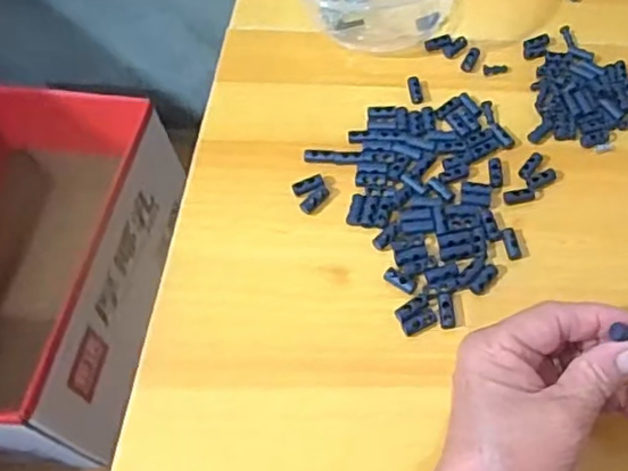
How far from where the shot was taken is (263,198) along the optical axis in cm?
39.8

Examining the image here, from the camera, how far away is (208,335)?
0.364 meters

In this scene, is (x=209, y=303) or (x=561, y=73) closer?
(x=209, y=303)

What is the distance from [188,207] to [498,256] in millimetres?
175

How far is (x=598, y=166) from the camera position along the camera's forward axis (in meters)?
0.378

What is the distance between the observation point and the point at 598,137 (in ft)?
1.261

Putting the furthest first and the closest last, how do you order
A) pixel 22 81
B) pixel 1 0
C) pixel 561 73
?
pixel 22 81
pixel 1 0
pixel 561 73

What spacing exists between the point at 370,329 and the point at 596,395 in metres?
0.127

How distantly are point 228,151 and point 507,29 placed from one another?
0.666 feet

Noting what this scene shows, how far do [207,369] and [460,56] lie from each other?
0.248m

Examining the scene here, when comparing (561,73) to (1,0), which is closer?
(561,73)

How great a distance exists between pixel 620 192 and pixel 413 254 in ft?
0.431

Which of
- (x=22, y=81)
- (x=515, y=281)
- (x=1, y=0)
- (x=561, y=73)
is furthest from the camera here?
(x=22, y=81)

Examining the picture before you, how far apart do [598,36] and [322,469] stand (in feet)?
1.063

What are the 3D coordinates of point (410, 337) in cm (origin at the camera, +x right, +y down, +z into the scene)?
(5.2, 5.2, 34.6)

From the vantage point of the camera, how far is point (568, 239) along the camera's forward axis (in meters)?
0.361

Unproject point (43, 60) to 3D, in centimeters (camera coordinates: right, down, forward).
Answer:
(-32.5, -22.4, 94.6)

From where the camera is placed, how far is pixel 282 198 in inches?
15.61

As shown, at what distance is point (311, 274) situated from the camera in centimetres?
37.4

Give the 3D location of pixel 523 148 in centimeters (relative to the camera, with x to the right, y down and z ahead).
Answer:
(12.9, -5.3, 39.1)

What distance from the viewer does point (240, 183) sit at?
1.324 ft

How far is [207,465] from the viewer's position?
1.081 ft
